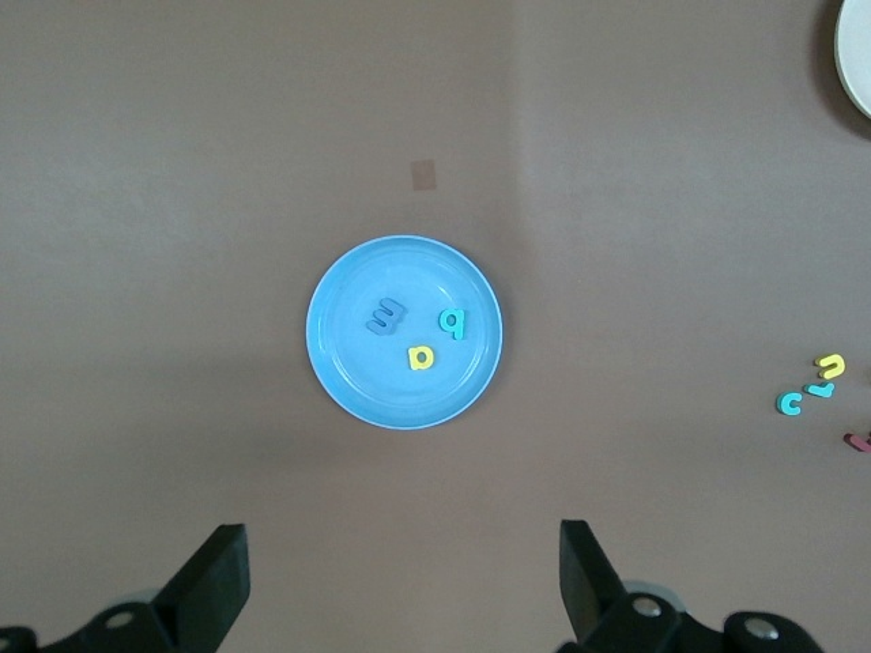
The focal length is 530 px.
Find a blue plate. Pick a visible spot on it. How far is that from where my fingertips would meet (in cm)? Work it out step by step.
Where the fingertips would meet: pixel (406, 531), depth: about 16.4 cm
Blue plate: pixel (368, 387), depth: about 55.5 cm
Forward = object depth - fingertip depth = 55.5 - 16.4 = 39.1 cm
Right of the fingertips: about -6.5 cm
Down from the fingertips: about -0.5 cm
Total distance = sqrt(forward^2 + right^2 + down^2) = sqrt(39.1^2 + (-6.5)^2 + (-0.5)^2) = 39.6 cm
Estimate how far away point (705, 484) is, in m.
0.575
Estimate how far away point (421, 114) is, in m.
0.529
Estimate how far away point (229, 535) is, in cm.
14.0
